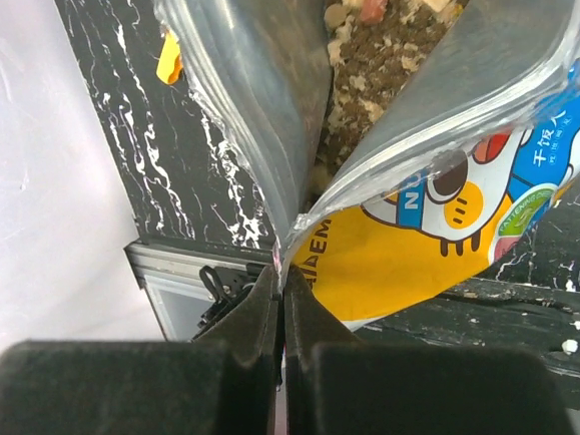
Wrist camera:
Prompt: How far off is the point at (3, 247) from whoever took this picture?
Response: Looking through the camera, the point at (3, 247) is about 55.6 cm away.

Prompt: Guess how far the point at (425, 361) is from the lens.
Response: Measured from the camera, the point at (425, 361) is 3.3 cm away.

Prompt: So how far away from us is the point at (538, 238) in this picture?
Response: Relative to the camera, the point at (538, 238) sits at a depth of 36.2 cm.

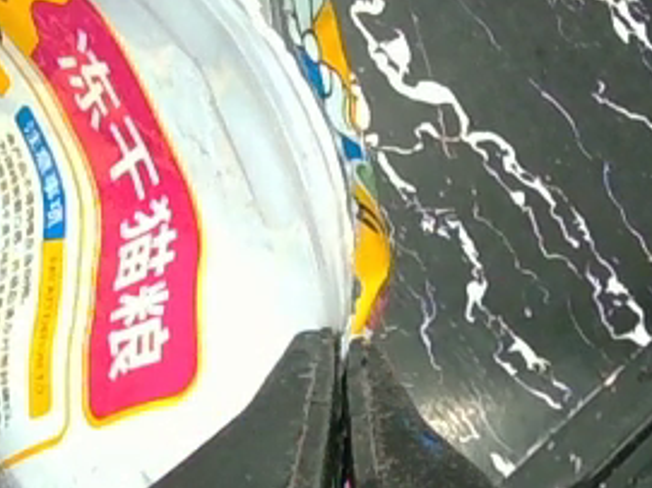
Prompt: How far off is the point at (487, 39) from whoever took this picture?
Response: Looking through the camera, the point at (487, 39) is about 50.4 cm away.

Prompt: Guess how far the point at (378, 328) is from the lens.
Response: Measured from the camera, the point at (378, 328) is 45.1 cm away.

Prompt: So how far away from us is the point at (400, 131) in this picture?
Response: Relative to the camera, the point at (400, 131) sits at a depth of 47.7 cm.

